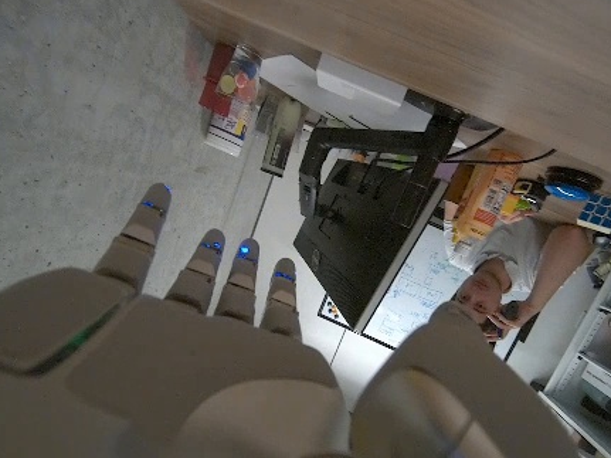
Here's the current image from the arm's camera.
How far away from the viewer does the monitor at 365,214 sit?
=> 84.1 cm
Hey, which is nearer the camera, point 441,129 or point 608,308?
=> Point 441,129
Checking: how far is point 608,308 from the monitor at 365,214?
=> 200.3 cm
